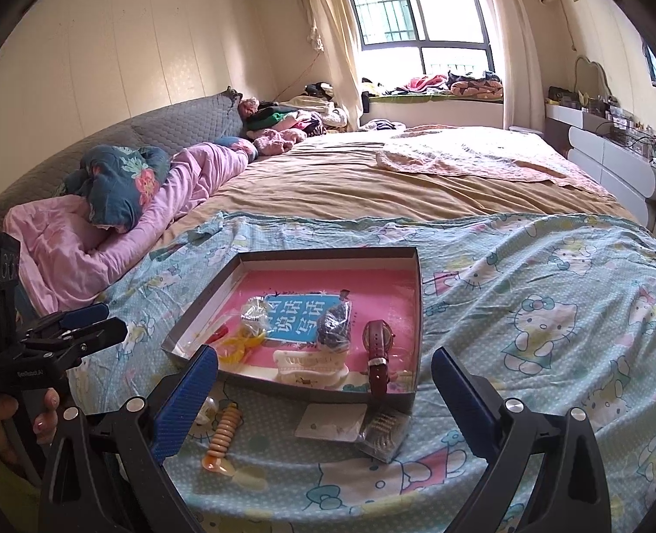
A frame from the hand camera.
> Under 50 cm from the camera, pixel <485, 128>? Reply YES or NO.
NO
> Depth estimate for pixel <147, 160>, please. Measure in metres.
It's roughly 0.691 m from the lens.
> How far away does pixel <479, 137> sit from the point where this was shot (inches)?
I'd estimate 41.7 in.
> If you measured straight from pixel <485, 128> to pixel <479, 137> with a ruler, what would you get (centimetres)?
Best guess: 33.4 cm.
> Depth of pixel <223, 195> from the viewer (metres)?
Roughly 0.979 m.
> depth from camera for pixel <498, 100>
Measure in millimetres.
I'd say 1853 mm.
